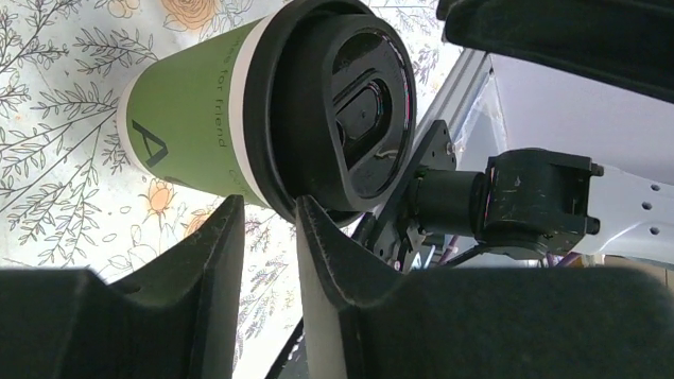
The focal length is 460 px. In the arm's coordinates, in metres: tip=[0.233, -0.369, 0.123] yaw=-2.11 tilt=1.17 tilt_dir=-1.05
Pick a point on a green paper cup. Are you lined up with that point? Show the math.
Green paper cup: pixel (202, 114)
Spot straight below the gripper: (271, 198)
Gap right in the picture ≈ -0.007 m
Gap up in the picture ≈ 0.029 m
Picture right, in the arm's axes = (cos(yaw), sin(yaw)) = (cos(-2.11), sin(-2.11)) = (-0.513, -0.858)
Picture up, in the arm's axes = (-sin(yaw), cos(yaw)) = (0.858, -0.513)
Move = gap right × picture right + gap up × picture up = -0.007 × (-0.513, -0.858) + 0.029 × (0.858, -0.513) = (0.028, -0.009) m
Goal = tip + move = (0.233, -0.369) + (0.028, -0.009) = (0.261, -0.378) m
Distance to move = √(0.028² + (-0.009)²) = 0.029 m
Lined up (within 0.02 m)? 0.029 ≥ 0.02, so no
